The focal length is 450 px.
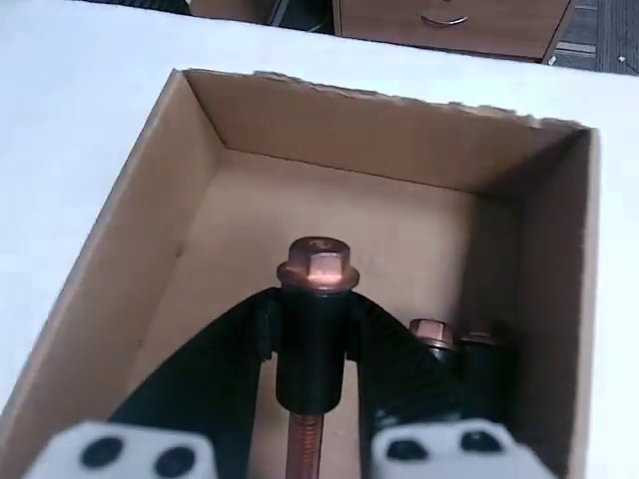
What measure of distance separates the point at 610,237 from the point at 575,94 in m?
0.077

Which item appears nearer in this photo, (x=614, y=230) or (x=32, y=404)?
(x=32, y=404)

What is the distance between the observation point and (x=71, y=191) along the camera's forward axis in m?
0.223

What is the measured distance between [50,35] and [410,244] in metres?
0.255

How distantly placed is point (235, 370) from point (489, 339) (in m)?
0.095

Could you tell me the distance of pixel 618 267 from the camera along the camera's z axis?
0.598ft

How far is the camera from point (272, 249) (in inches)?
7.77

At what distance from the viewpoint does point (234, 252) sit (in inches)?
7.81

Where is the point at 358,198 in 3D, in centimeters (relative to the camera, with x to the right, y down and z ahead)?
(1.4, -1.9, 20.4)

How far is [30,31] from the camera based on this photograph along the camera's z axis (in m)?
0.278

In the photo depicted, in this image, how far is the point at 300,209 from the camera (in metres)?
0.204

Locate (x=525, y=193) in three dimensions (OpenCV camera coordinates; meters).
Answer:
(0.081, -0.019, 0.187)

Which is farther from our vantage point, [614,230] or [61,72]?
[61,72]

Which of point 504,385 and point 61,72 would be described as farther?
point 61,72

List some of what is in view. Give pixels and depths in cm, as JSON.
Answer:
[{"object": "cardboard box", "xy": [329, 130], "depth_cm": 18.7}]

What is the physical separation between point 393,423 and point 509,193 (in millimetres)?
138

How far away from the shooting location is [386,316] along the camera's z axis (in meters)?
0.125

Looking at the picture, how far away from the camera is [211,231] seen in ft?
0.670
